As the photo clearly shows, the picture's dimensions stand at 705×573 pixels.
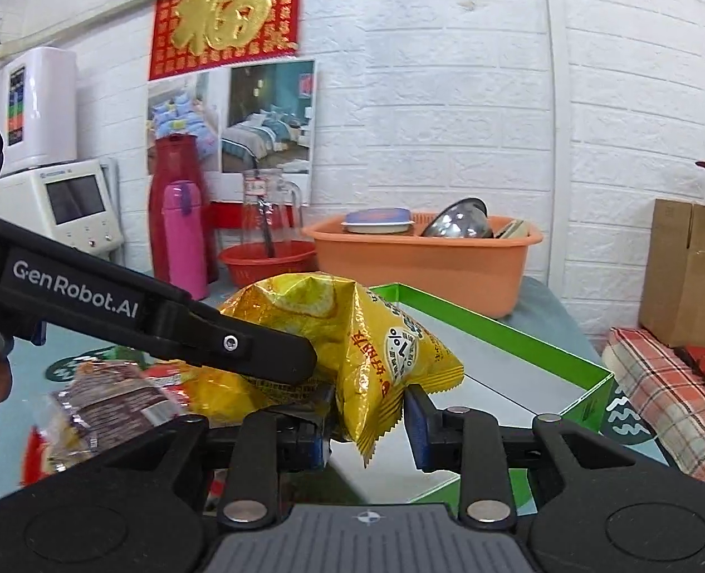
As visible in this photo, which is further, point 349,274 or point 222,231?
point 222,231

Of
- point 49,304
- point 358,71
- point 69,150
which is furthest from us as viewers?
point 69,150

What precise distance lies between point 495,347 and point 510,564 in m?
0.343

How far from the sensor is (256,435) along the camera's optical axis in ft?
0.266

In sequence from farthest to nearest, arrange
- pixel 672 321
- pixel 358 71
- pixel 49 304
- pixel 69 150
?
pixel 69 150, pixel 358 71, pixel 672 321, pixel 49 304

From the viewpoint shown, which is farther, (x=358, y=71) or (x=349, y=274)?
(x=358, y=71)

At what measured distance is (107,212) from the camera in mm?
868

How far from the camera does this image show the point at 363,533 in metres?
0.052

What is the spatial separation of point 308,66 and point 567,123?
496 millimetres

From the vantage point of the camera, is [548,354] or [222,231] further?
[222,231]

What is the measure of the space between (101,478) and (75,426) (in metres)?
0.218

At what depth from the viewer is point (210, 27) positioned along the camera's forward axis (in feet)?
2.393

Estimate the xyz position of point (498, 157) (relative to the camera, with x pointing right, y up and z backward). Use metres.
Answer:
(0.266, 0.238, -0.704)

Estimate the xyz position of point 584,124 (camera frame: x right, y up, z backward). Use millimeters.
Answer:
(429, 305, -643)

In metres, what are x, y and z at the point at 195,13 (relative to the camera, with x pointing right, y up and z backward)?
(-0.355, 0.604, -0.726)

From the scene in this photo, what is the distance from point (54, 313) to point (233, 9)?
88.9cm

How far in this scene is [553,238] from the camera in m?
0.717

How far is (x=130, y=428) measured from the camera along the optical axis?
0.236m

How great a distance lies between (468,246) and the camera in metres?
0.490

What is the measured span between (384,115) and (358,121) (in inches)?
1.96

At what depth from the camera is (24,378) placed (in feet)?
1.303

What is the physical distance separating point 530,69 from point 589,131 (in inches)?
6.32

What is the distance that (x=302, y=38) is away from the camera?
0.712m
